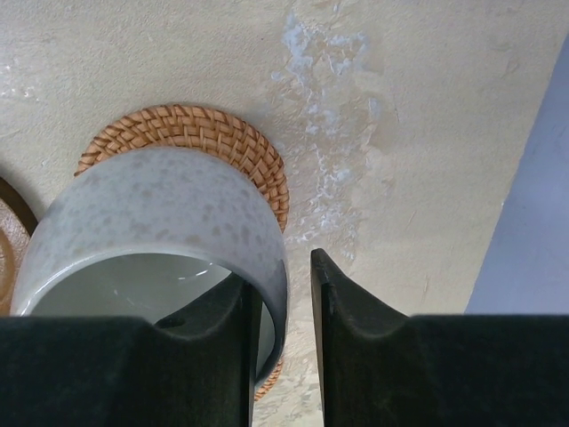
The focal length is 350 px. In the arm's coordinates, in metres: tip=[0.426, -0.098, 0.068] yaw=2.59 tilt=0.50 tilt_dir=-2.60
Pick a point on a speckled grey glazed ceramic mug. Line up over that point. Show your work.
Speckled grey glazed ceramic mug: pixel (153, 226)
Where the gripper would land: (267, 210)
Offset right in the image ≈ -0.045 m
Offset up in the image ≈ 0.037 m, ignoring height (the point only appears below the landing spot because of the viewpoint)
Image right, in the arm's axes = (cos(yaw), sin(yaw)) = (cos(2.59), sin(2.59)) = (-0.852, 0.524)
Image up, in the arm's axes = (-sin(yaw), cos(yaw)) = (-0.524, -0.852)
Move = offset right × image right + offset up × image up = -0.045 × (-0.852, 0.524) + 0.037 × (-0.524, -0.852) = (0.019, -0.055) m
Goal = tip + move = (0.426, -0.098) + (0.019, -0.055) = (0.445, -0.153) m
Length of the move = √(0.019² + (-0.055)²) = 0.058 m
Lined up already (within 0.02 m)? 0.058 ≥ 0.02, so no
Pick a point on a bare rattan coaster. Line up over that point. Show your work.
Bare rattan coaster: pixel (210, 131)
Where the gripper would land: (267, 210)
Offset right in the image ≈ -0.026 m
Offset up in the image ≈ 0.045 m
Image right, in the arm's axes = (cos(yaw), sin(yaw)) = (cos(2.59), sin(2.59)) = (-0.852, 0.524)
Image up, in the arm's axes = (-sin(yaw), cos(yaw)) = (-0.524, -0.852)
Move = offset right × image right + offset up × image up = -0.026 × (-0.852, 0.524) + 0.045 × (-0.524, -0.852) = (-0.001, -0.052) m
Goal = tip + move = (0.426, -0.098) + (-0.001, -0.052) = (0.425, -0.150) m
Length of the move = √((-0.001)² + (-0.052)²) = 0.052 m
Lined up already (within 0.02 m)? 0.052 ≥ 0.02, so no
